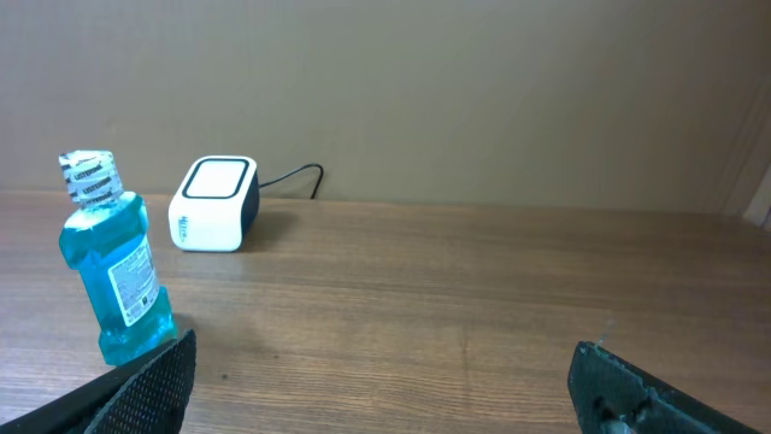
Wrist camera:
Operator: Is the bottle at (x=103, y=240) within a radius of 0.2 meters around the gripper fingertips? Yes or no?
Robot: no
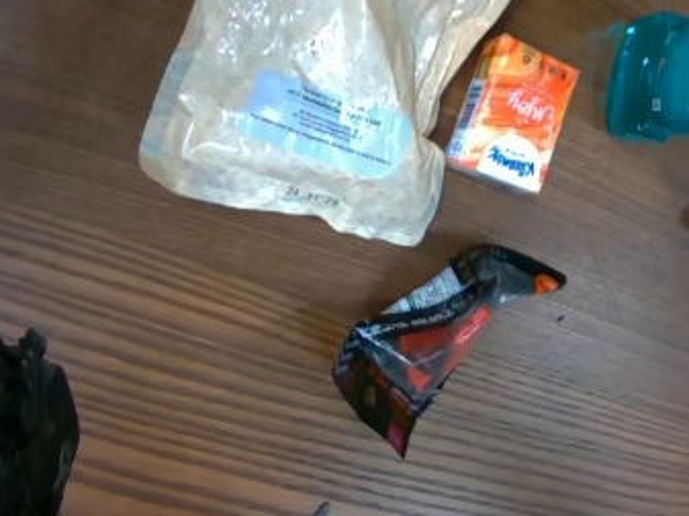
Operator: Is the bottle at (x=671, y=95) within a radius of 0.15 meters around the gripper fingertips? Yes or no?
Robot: no
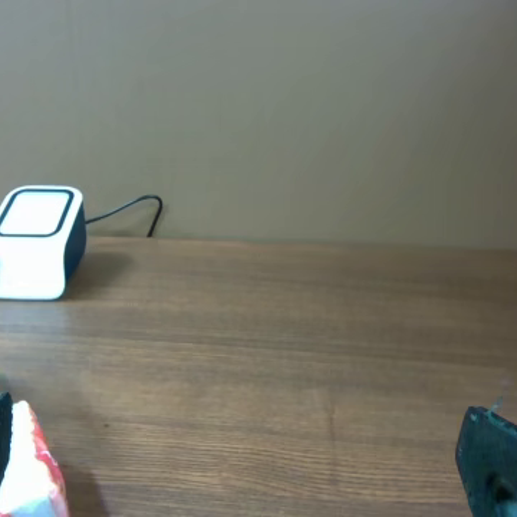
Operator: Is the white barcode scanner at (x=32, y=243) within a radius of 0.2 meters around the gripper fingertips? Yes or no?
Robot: no
